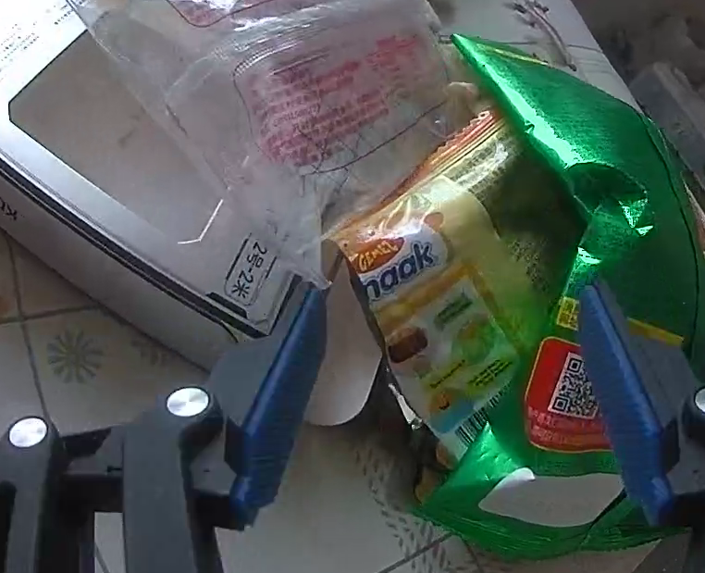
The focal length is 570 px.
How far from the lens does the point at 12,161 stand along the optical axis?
12.4 centimetres

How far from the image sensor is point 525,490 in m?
0.138

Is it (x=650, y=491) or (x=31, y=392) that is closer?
(x=650, y=491)

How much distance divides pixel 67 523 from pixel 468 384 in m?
0.103

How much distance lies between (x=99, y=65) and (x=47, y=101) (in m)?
0.021

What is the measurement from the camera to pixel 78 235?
0.129 m

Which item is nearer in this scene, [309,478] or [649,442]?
[649,442]

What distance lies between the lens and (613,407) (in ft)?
0.301

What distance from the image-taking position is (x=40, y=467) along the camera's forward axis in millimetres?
72

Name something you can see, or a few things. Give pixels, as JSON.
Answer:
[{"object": "clear wrapper", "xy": [304, 56]}, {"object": "green bag", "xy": [600, 214]}, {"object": "yellow snack wrapper", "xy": [443, 306]}]

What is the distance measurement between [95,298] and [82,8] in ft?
0.282

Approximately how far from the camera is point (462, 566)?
164mm

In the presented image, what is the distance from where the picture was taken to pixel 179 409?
85 millimetres

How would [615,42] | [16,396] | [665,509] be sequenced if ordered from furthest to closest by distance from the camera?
[615,42], [16,396], [665,509]

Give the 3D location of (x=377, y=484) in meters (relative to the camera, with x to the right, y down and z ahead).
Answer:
(0.006, 0.060, 0.166)

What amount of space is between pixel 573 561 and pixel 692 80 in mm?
1582

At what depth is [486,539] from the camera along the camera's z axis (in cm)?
15.4

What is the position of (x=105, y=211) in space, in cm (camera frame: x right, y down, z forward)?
(-6.2, -1.6, 13.3)
